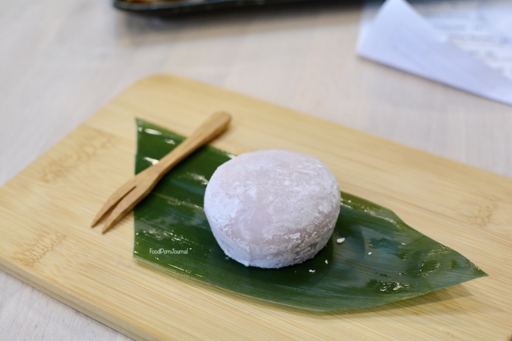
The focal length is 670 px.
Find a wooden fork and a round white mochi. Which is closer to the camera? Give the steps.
Wooden fork: at (158, 171), depth: about 30.0 cm
Round white mochi: at (272, 207), depth: about 25.7 cm
Compare the depths: 25.7 < 30.0
Answer: round white mochi
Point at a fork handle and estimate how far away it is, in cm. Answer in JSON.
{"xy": [192, 142], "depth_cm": 31.5}
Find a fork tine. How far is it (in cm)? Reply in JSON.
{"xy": [114, 200], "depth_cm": 28.8}
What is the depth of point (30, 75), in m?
0.401
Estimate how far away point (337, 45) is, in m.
0.425
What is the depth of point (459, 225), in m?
0.281
